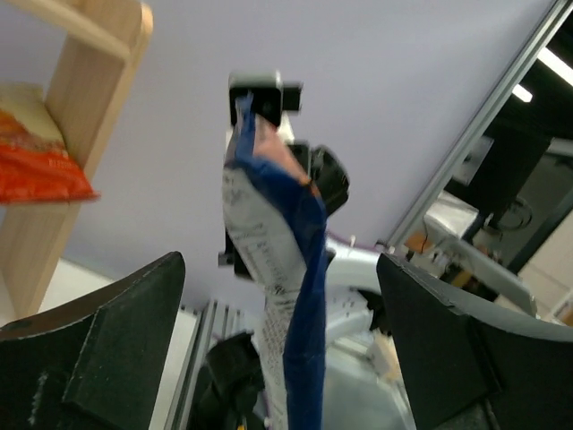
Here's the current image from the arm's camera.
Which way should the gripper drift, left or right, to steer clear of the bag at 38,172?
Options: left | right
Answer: right
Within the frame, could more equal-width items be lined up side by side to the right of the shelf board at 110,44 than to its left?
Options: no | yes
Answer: yes
